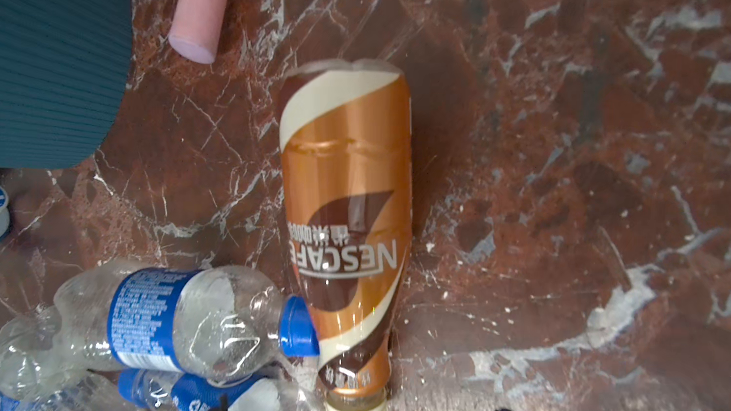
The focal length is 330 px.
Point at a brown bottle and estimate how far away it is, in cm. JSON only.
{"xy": [342, 101], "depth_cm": 12.1}
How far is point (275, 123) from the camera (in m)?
0.207
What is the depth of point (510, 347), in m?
0.163
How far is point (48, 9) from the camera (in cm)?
20.1
